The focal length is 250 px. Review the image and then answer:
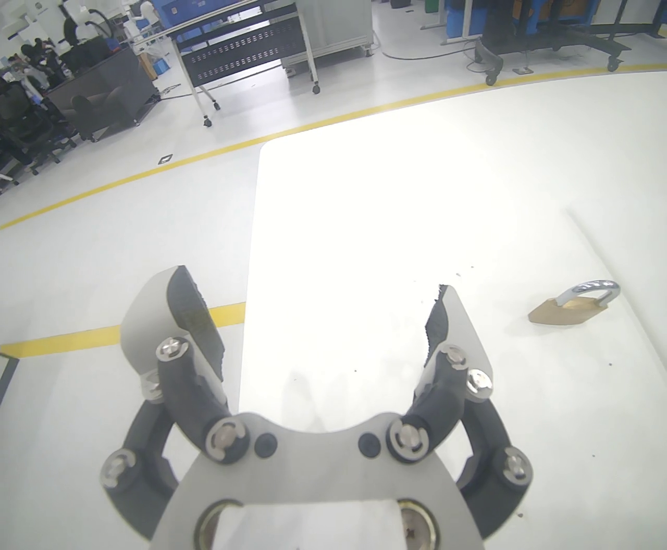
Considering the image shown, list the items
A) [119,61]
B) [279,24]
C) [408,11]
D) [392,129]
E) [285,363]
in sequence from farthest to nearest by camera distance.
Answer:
[408,11] > [119,61] > [279,24] > [392,129] > [285,363]

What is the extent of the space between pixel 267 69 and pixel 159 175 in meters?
2.120

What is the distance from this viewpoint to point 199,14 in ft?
5.607

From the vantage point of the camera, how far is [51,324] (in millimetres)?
1378

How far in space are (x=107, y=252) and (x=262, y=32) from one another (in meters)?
2.104

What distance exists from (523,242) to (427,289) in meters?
0.116

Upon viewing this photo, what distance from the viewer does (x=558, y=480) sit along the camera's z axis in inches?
5.93

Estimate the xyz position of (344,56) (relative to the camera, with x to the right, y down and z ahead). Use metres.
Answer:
(0.228, -2.463, 2.693)

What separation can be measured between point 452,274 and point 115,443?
4.523 ft

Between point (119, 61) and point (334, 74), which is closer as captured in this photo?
point (334, 74)

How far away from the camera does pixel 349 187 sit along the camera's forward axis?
34.8 cm

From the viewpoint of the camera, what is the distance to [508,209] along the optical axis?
276 mm

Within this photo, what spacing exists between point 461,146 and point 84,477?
160.5cm

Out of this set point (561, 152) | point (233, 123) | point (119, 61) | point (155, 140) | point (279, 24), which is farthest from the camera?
point (119, 61)

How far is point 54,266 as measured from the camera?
5.572 feet

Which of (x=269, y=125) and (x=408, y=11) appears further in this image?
(x=408, y=11)

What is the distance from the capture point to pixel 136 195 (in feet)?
6.475

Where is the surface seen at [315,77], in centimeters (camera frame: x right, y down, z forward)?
(-7.5, -178.7, 218.3)

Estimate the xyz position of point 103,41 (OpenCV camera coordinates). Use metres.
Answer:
(-2.737, -2.906, 2.719)

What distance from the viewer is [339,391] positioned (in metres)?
0.211

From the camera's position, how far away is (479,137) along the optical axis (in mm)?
352

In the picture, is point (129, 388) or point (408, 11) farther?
point (408, 11)

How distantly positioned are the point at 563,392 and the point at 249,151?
7.185ft
